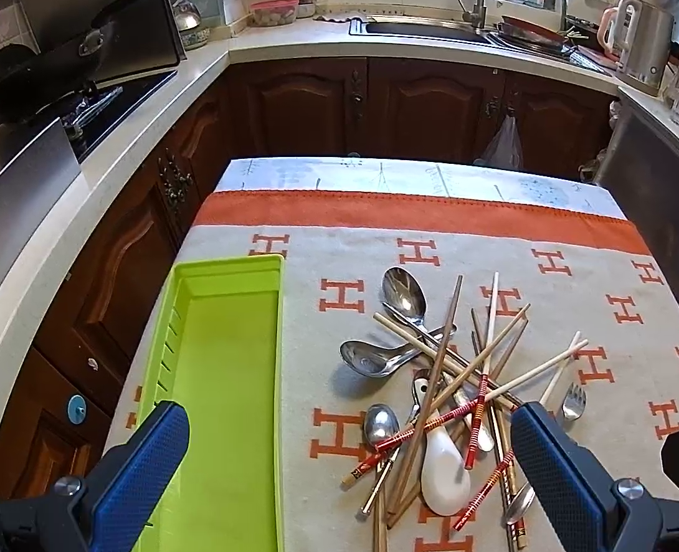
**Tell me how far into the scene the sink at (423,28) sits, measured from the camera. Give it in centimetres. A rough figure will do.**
The sink at (423,28) lies at roughly 102 centimetres from the camera.

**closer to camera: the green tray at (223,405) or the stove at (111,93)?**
For the green tray at (223,405) versus the stove at (111,93), closer to the camera is the green tray.

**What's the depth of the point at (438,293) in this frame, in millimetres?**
Relative to the camera, the point at (438,293) sits at a depth of 399 millimetres.

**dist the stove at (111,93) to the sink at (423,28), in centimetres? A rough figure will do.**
The actual distance between the stove at (111,93) and the sink at (423,28) is close to 93 centimetres.

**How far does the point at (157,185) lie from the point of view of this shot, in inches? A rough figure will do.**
Relative to the camera, the point at (157,185) sits at a depth of 23 inches.

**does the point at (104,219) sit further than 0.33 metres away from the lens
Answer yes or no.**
Yes

